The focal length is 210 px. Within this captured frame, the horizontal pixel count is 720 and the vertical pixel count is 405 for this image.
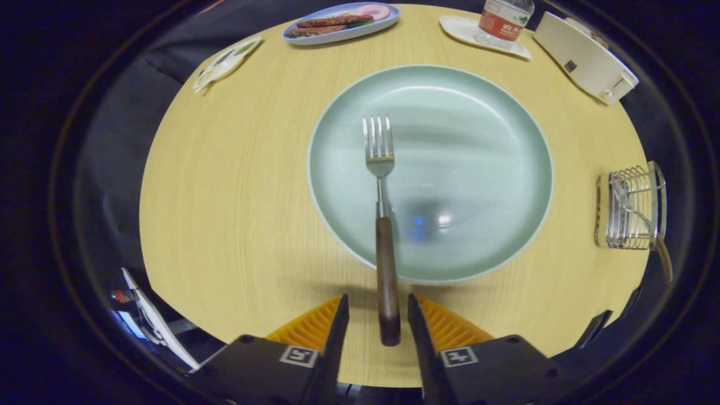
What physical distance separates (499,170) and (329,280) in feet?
0.614

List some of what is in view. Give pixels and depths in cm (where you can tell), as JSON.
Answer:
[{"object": "white tray", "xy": [460, 31]}, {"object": "white box", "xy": [585, 57]}, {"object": "fork", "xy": [381, 167], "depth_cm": 16.5}, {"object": "round wooden table", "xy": [235, 198], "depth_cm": 20.1}, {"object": "white packet", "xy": [225, 64]}, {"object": "spoon", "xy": [663, 256]}]

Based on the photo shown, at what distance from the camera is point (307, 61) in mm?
220

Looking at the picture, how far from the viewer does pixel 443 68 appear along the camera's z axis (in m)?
0.146

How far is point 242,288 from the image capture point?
0.610 ft

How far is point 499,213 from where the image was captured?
143 mm

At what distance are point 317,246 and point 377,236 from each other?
0.066 metres

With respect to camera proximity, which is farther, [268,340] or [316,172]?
[316,172]

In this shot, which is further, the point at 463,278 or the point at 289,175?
the point at 289,175

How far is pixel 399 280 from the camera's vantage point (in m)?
0.158

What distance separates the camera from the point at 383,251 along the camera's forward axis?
128 mm

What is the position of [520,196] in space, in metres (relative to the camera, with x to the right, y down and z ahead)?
(0.138, -0.007, 0.139)

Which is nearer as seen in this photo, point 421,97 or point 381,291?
point 381,291

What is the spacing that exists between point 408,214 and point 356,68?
20.9 cm

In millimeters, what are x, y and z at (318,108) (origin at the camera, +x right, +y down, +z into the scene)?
(-47, -115, 197)

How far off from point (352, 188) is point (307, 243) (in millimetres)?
69

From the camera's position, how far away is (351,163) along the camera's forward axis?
172 millimetres

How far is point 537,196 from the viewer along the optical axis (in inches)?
4.96
